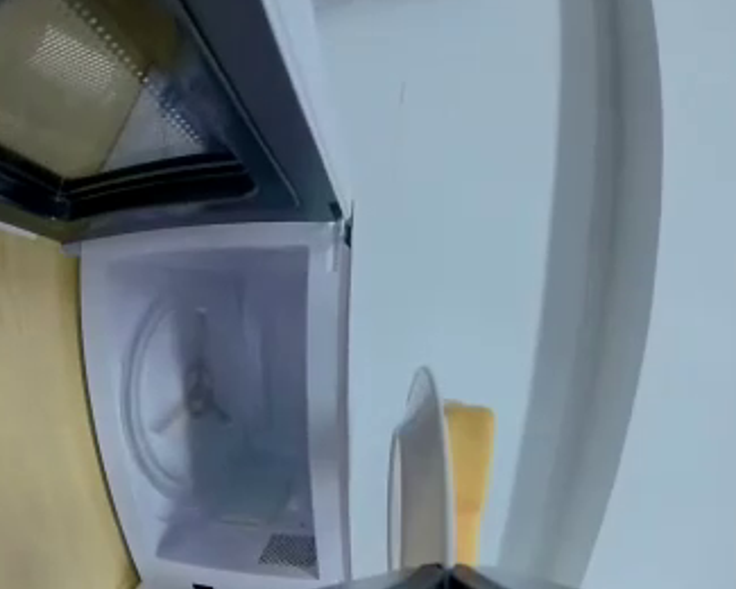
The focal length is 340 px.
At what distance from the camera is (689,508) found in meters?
0.481

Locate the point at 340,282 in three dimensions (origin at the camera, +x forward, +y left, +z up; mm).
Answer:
(249, 19, 9)

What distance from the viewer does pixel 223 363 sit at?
452 mm

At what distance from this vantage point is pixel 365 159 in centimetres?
74.5

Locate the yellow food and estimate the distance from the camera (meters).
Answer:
(467,479), 0.104 meters

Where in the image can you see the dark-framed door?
(16, 35)

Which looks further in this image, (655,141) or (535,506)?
(535,506)

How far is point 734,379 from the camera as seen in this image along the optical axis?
494 millimetres

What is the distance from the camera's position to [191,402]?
1.225 feet

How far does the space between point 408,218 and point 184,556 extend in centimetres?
67.4

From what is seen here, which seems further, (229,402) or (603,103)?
(603,103)

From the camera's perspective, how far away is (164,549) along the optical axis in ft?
0.880

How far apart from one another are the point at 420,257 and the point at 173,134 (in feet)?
1.937

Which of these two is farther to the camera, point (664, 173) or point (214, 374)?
point (664, 173)

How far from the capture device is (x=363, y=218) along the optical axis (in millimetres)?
738

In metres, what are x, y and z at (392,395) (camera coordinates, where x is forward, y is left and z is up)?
(0.711, -0.049, -0.213)

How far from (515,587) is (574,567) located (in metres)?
0.851

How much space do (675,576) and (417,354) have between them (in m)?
0.960

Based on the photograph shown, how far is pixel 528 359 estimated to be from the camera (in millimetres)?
695
